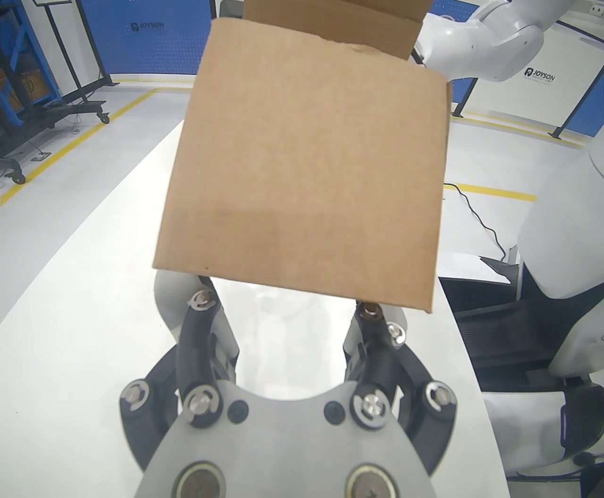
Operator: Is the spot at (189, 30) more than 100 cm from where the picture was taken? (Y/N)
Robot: Y
